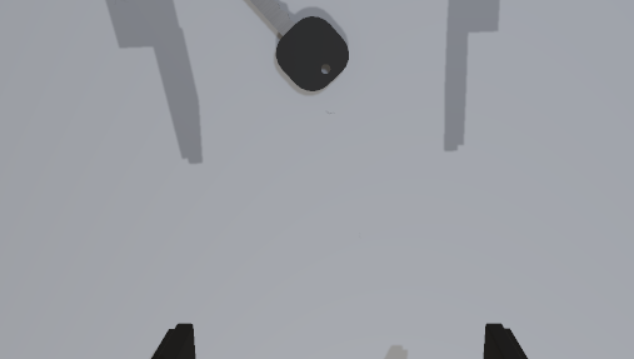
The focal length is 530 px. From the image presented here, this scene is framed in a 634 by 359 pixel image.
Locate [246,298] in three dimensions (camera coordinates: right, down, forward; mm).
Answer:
(-32, 54, 241)

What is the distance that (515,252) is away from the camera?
0.237 m

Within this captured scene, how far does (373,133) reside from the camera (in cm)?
22.5

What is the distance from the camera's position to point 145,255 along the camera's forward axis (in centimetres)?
23.7

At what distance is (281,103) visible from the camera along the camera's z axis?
0.730ft

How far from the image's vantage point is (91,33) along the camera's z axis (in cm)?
21.7

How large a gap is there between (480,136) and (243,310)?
0.433ft

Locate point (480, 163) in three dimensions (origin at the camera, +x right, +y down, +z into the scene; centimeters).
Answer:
(7.2, -0.7, 22.8)

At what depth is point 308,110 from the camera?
223 mm

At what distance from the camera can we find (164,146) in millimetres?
227

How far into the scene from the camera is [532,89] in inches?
8.70
